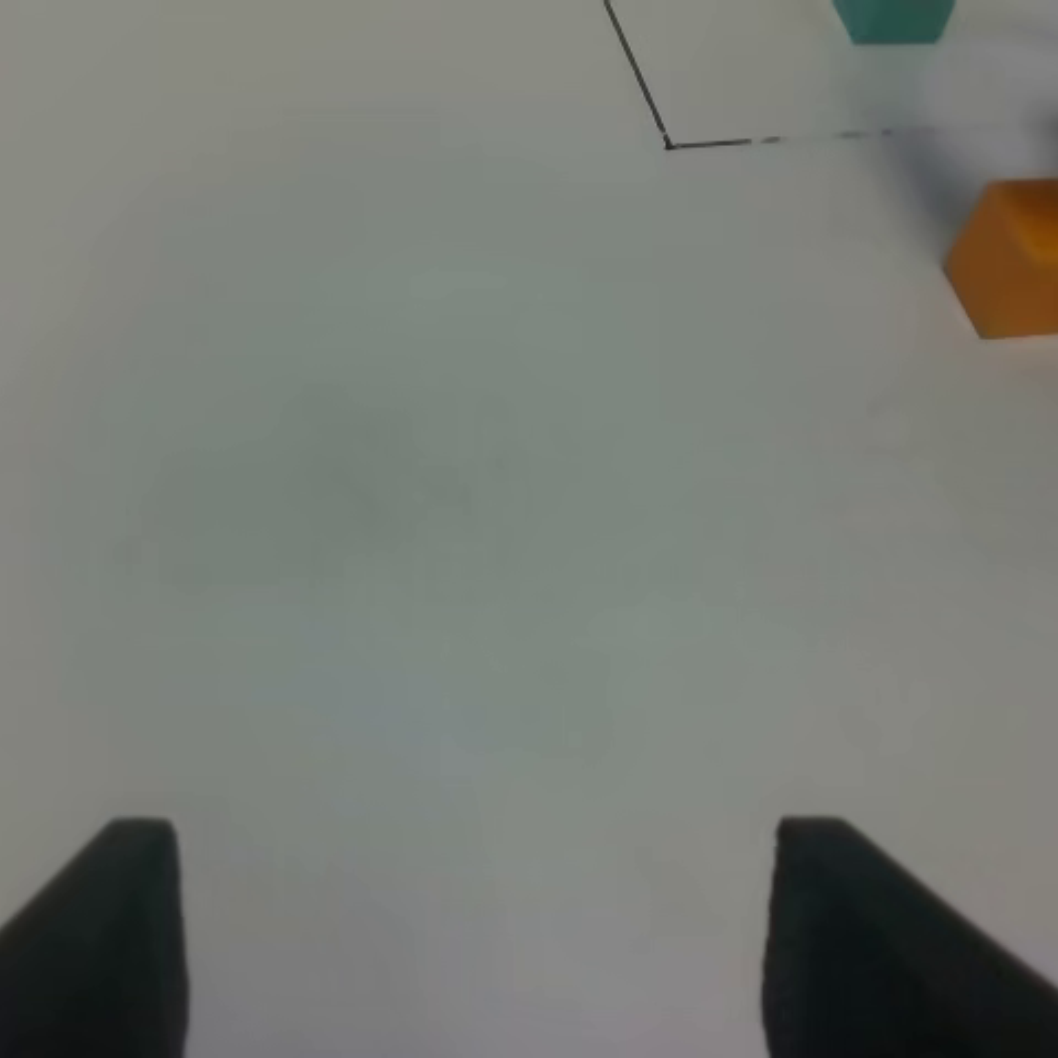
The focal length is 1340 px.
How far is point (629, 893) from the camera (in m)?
0.358
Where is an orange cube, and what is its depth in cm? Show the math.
Pixel: (1041, 254)
Edges: (1035, 182), (1042, 334)
Size in pixels = √((1042 - 1035)² + (334 - 182)²) = 152 px
Actual size ≈ 5.2 cm
Distance from the camera = focal length × actual size / size in pixels = 1340 × 5.2 / 152 = 45.8 cm
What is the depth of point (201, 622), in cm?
39.8
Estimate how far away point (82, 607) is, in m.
0.399
